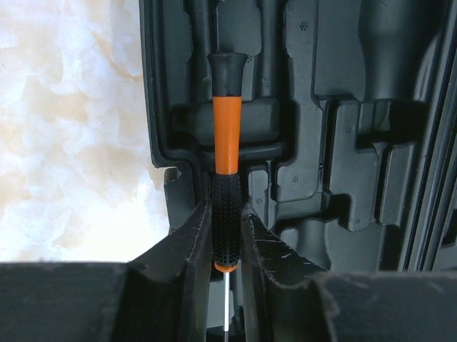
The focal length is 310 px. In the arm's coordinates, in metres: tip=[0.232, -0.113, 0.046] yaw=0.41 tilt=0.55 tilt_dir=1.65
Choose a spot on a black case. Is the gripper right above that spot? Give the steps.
Black case: pixel (382, 133)
Going straight down, the gripper lands at: (224, 211)
Offset right in the image ~ 0.090 m
Offset up in the image ~ 0.032 m
Image right, in the arm's axes = (cos(yaw), sin(yaw)) = (cos(0.41), sin(0.41)) = (0.917, 0.399)
Image up, in the arm's axes = (-sin(yaw), cos(yaw)) = (-0.399, 0.917)
Move = offset right * image right + offset up * image up = 0.090 * (0.917, 0.399) + 0.032 * (-0.399, 0.917) = (0.070, 0.065) m
Goal = tip + move = (0.232, -0.113) + (0.070, 0.065) = (0.302, -0.048) m
Distance to move = sqrt(0.070**2 + 0.065**2) = 0.096 m
Lined up (within 0.02 m)? 0.096 >= 0.02, so no
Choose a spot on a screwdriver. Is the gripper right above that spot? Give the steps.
Screwdriver: pixel (226, 62)
Going straight down, the gripper lands at: (224, 211)
Offset right in the image ~ -0.002 m
Offset up in the image ~ 0.068 m
Image right, in the arm's axes = (cos(yaw), sin(yaw)) = (cos(0.41), sin(0.41)) = (0.917, 0.399)
Image up, in the arm's axes = (-sin(yaw), cos(yaw)) = (-0.399, 0.917)
Move = offset right * image right + offset up * image up = -0.002 * (0.917, 0.399) + 0.068 * (-0.399, 0.917) = (-0.029, 0.062) m
Goal = tip + move = (0.232, -0.113) + (-0.029, 0.062) = (0.203, -0.051) m
Distance to move = sqrt((-0.029)**2 + 0.062**2) = 0.068 m
Lined up (within 0.02 m)? 0.068 >= 0.02, so no
